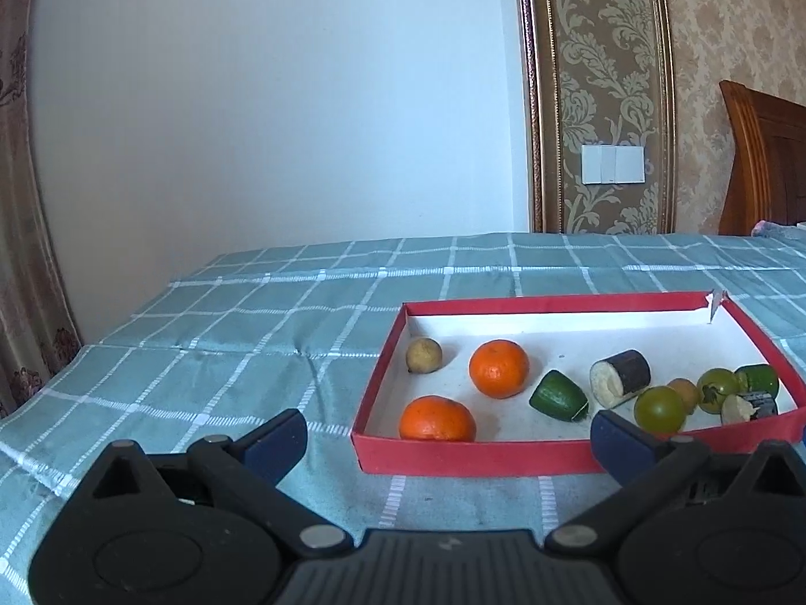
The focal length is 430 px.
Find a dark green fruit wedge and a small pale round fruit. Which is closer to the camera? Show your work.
Dark green fruit wedge: pixel (558, 397), depth ~ 27.6 cm
Small pale round fruit: pixel (424, 352), depth ~ 34.2 cm
Depths: 27.6 < 34.2
Closer: dark green fruit wedge
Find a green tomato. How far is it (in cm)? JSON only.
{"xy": [657, 407], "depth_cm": 24.8}
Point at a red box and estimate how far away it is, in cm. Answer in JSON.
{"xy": [564, 334], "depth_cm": 39.0}
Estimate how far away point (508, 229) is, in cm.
100.9
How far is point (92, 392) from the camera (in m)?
0.33
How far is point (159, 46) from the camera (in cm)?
68.5
